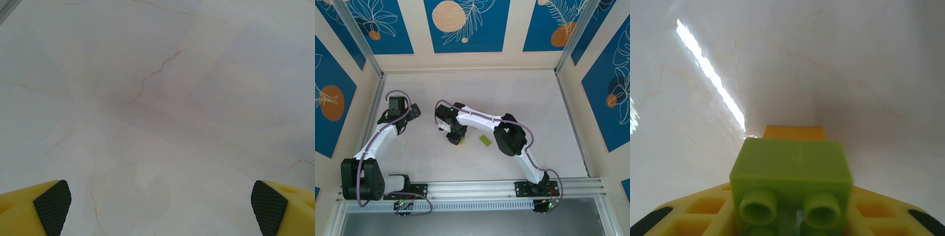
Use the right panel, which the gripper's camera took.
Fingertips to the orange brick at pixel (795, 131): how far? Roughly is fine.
about 3 centimeters
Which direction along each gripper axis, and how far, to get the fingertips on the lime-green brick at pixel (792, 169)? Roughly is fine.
right 0 centimeters, up 3 centimeters and back 2 centimeters
